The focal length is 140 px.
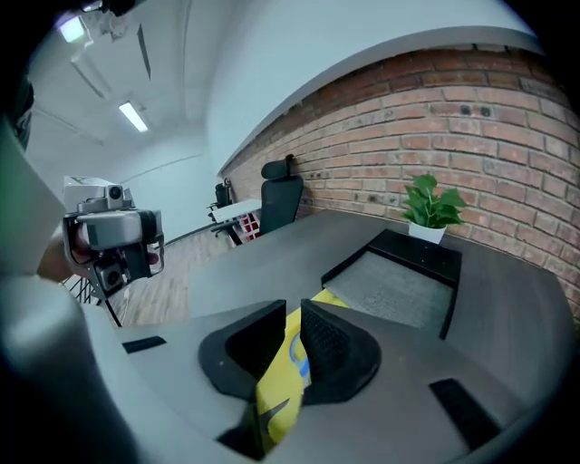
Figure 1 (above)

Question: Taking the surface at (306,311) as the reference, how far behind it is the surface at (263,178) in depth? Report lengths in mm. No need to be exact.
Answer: 1259

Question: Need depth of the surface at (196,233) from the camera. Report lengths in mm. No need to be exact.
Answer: 3250

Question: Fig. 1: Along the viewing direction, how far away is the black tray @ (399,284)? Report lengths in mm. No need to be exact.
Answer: 187

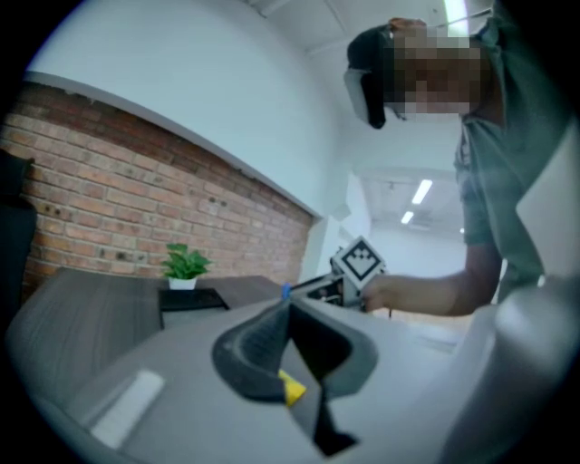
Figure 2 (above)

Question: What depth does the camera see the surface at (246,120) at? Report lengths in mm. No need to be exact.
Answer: 568

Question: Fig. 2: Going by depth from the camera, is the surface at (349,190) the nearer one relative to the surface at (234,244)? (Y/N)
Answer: N

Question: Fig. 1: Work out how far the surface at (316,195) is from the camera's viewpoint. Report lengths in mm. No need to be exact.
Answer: 836

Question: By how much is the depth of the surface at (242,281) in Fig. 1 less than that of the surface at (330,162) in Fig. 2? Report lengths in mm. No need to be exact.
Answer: 1056

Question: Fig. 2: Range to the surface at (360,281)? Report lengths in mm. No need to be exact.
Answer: 188

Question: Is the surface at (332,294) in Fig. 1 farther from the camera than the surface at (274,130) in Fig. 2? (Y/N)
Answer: N

